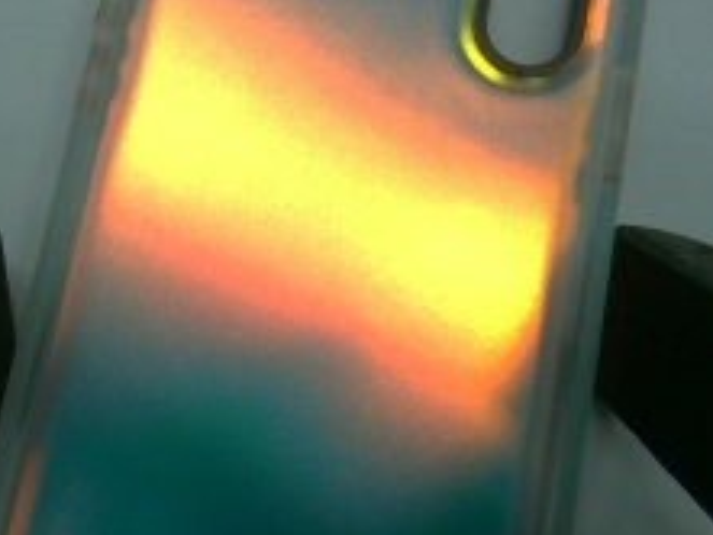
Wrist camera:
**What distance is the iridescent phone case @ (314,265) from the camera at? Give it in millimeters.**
About 95 mm from the camera.

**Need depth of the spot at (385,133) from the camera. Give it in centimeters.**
Looks like 10.5 cm.

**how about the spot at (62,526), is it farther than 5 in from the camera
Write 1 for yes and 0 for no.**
0

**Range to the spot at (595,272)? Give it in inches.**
About 4.0 in from the camera.

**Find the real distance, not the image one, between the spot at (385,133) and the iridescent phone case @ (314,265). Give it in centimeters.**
It's about 2.4 cm.

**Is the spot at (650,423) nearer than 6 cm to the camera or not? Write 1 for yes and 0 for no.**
0

